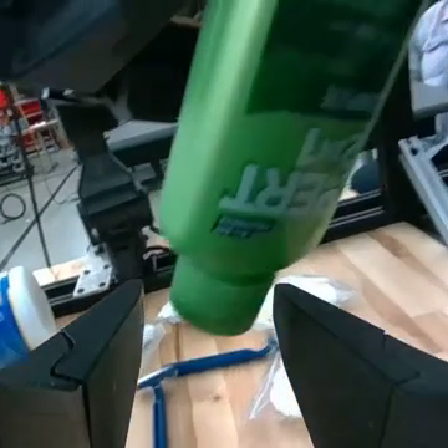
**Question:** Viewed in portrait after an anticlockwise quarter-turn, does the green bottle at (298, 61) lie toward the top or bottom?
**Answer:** top

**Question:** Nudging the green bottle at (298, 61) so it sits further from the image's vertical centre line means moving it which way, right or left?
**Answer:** right

